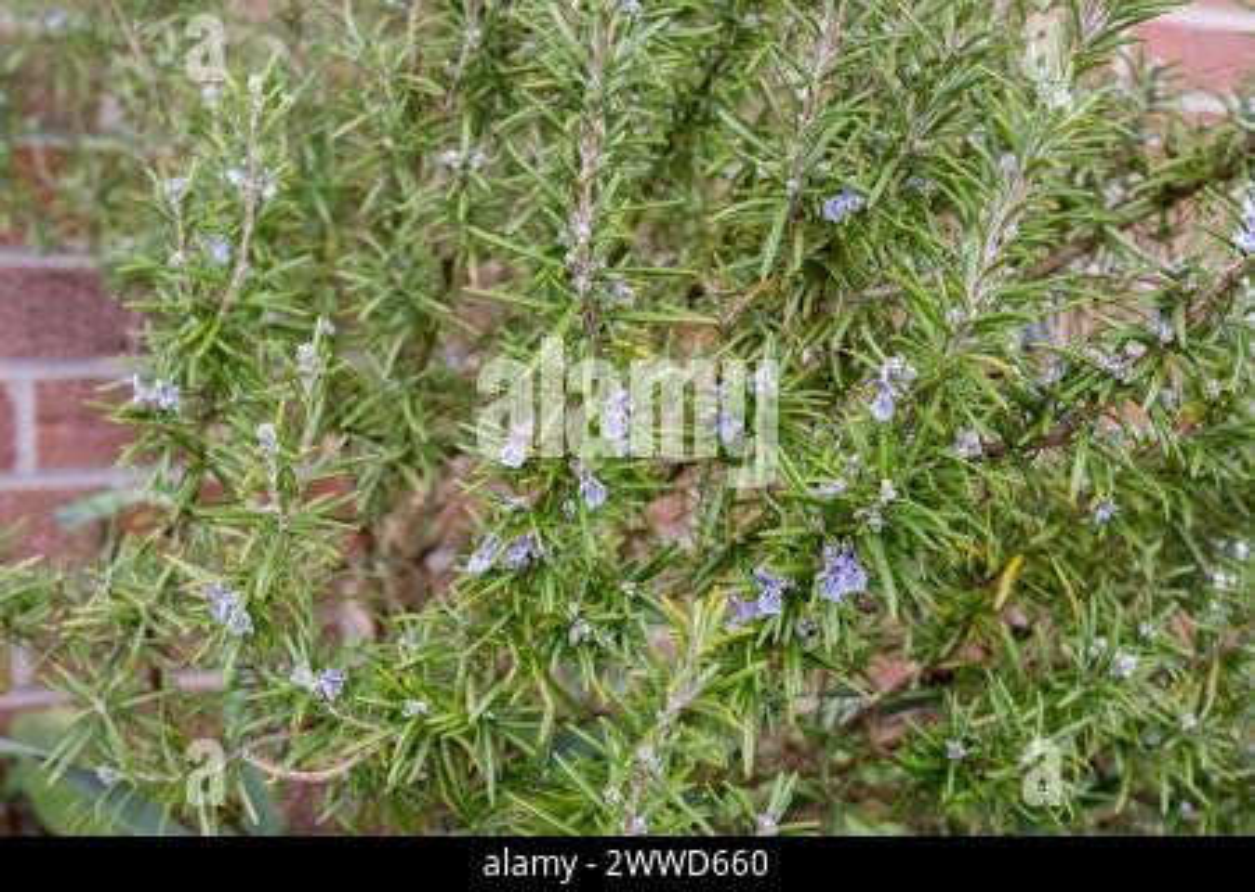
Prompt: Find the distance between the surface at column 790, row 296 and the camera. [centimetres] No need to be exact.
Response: The surface at column 790, row 296 sits about 105 centimetres away.

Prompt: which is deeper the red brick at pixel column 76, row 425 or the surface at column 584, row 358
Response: The red brick at pixel column 76, row 425 is more distant.

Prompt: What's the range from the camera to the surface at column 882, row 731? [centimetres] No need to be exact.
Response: 124 centimetres.

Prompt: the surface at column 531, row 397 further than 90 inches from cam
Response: No.

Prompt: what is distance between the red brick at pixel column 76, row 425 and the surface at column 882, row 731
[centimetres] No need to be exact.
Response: Somewhere around 67 centimetres.

